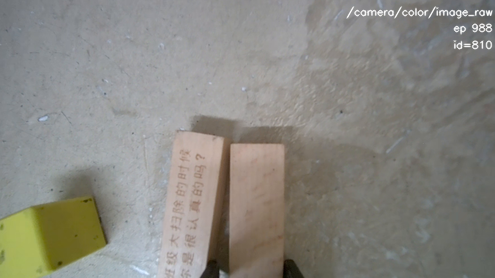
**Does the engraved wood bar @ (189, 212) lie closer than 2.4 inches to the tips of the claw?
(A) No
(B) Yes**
B

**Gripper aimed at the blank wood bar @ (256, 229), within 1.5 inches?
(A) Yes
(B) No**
A

